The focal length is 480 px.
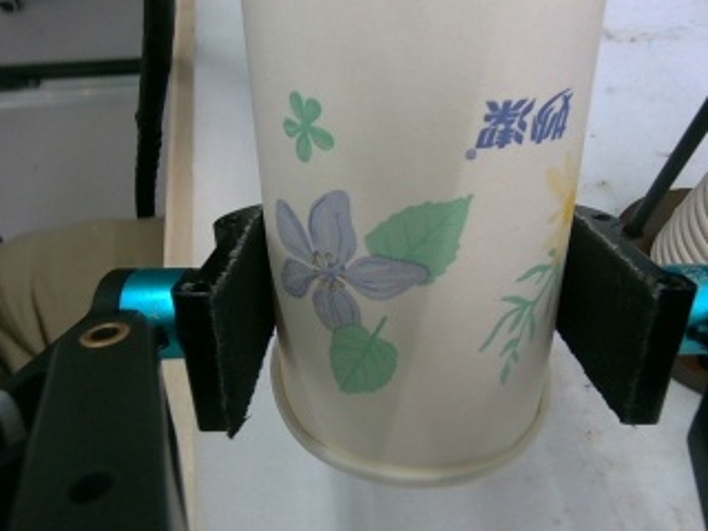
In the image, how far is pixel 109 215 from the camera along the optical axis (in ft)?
3.520

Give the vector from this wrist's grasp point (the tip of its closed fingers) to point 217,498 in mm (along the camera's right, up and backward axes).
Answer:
(-60, -75, -56)

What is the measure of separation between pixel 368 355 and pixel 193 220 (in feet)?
0.579

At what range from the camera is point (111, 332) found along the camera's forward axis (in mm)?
70

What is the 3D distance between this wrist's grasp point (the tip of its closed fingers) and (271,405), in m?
0.099

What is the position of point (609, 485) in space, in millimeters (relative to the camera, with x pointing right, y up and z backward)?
(91, -78, -166)

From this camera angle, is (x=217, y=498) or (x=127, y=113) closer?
(x=217, y=498)

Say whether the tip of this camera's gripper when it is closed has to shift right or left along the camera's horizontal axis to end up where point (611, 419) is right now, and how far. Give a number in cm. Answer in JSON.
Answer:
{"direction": "right", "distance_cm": 8.5}

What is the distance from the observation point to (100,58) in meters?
1.378

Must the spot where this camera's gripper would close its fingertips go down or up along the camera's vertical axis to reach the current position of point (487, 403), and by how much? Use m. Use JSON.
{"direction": "down", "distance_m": 0.020}

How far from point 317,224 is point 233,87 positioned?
248 millimetres

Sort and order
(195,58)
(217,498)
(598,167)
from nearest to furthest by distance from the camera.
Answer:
1. (217,498)
2. (598,167)
3. (195,58)

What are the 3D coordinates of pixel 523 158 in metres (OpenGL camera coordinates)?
(0.026, 0.016, -0.071)

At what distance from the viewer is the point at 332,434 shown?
0.097 meters

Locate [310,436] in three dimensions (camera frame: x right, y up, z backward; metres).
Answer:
(-0.009, -0.036, -0.102)

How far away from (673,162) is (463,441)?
153 millimetres

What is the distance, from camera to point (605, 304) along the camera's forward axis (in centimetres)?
8.3

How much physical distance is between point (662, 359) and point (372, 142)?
5.7cm

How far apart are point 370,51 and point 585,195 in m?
0.213

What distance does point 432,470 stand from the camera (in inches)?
3.64

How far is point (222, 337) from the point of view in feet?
0.250

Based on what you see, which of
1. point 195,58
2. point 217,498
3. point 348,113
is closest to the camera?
point 348,113

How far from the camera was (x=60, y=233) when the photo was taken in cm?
35.7

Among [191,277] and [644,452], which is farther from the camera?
[644,452]

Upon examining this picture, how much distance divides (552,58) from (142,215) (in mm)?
389

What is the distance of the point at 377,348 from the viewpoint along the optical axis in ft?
0.278

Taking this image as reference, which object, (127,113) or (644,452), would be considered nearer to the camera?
(644,452)
